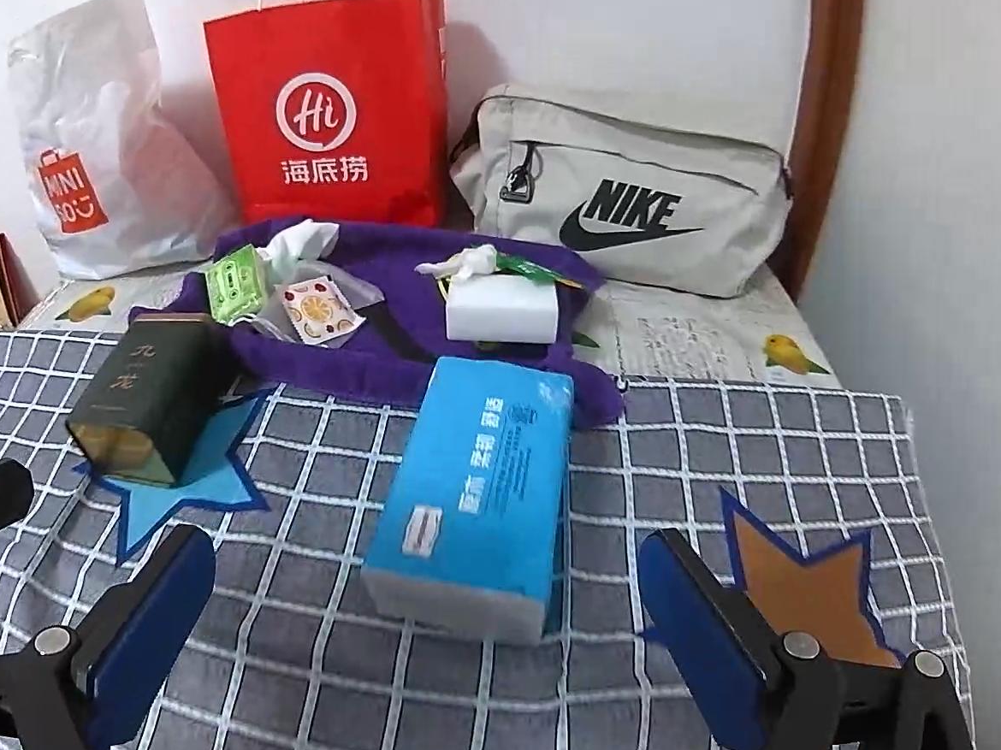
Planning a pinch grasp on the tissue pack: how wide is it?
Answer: around 8.8 centimetres
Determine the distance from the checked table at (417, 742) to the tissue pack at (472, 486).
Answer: around 13.4 centimetres
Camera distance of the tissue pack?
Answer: around 25.8 centimetres
